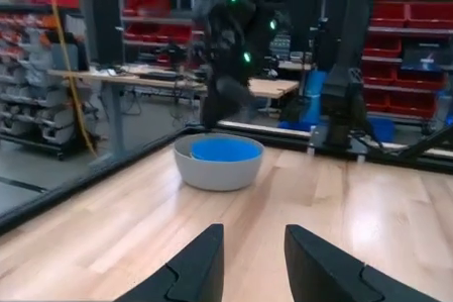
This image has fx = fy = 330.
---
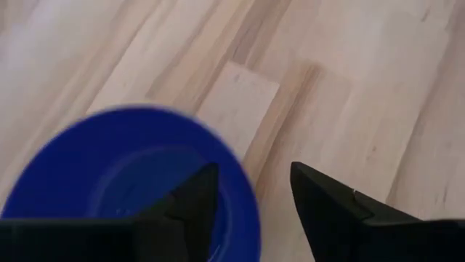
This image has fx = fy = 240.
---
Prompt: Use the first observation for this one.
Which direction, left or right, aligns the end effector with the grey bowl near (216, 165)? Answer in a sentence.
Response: The grey bowl near (216, 165) lies to the gripper's left.

